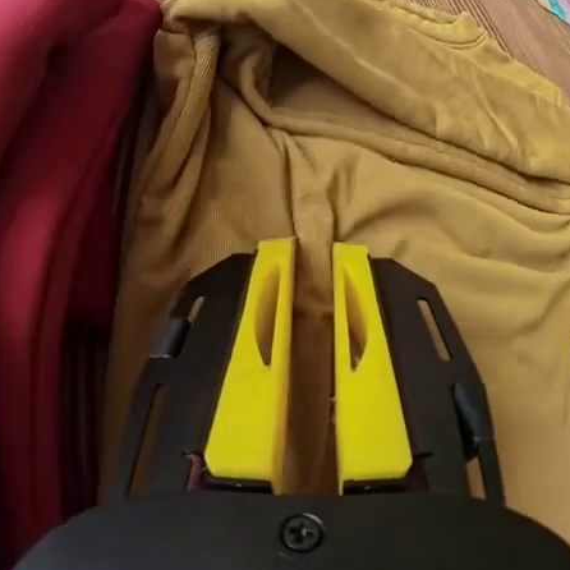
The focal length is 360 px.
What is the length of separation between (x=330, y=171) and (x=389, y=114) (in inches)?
3.08

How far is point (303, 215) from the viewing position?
20.7 centimetres

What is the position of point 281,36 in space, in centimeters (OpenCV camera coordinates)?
(-0.5, -14.6, 18.1)

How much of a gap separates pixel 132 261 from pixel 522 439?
301 millimetres

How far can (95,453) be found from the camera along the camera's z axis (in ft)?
0.53

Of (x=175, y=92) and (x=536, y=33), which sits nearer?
(x=175, y=92)

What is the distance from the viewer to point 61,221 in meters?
0.12

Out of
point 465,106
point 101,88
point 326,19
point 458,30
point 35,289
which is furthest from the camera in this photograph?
point 458,30

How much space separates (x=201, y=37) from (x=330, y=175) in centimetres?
11.7

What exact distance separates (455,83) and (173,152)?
10.37 inches

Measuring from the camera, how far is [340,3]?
198 millimetres

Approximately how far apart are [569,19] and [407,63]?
104.1cm

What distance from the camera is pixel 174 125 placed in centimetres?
18.1

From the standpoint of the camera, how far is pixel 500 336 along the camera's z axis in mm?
243

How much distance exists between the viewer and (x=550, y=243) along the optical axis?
27.9 centimetres

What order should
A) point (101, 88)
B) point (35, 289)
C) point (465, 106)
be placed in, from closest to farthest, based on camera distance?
point (35, 289) → point (101, 88) → point (465, 106)

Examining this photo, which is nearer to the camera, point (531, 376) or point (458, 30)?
point (531, 376)

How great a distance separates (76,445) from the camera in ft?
0.52

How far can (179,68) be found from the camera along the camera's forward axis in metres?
0.18

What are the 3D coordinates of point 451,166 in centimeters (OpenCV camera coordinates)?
(13.2, -9.3, 25.5)

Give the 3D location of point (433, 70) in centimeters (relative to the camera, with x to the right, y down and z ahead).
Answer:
(12.8, -18.6, 25.9)

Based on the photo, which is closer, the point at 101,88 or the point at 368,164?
the point at 101,88

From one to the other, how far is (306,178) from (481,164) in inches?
7.07
